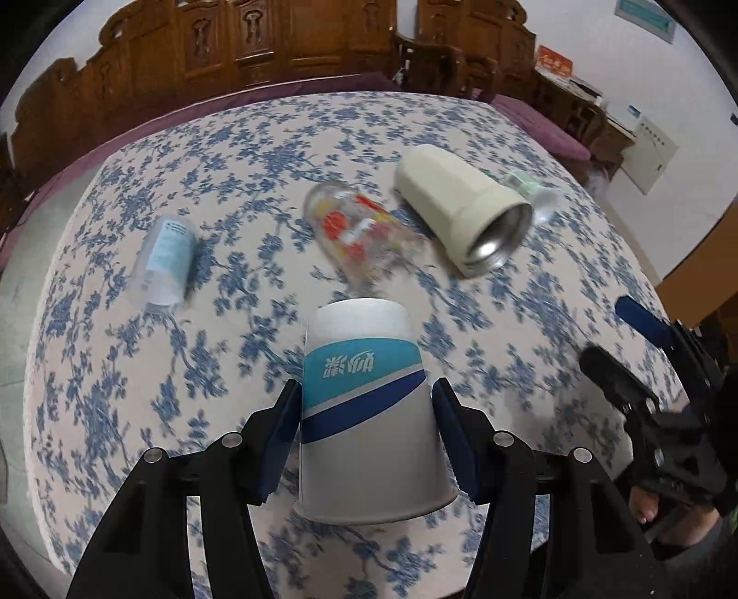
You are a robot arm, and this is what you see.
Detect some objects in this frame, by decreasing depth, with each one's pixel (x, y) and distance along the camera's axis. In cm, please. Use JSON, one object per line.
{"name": "purple seat cushion", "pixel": [554, 140], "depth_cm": 75.1}
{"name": "clear plastic cup", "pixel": [363, 239], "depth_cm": 19.8}
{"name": "cream cylindrical cup", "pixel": [479, 221], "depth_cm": 19.6}
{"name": "cream cylindrical cup", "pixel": [371, 452], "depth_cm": 8.6}

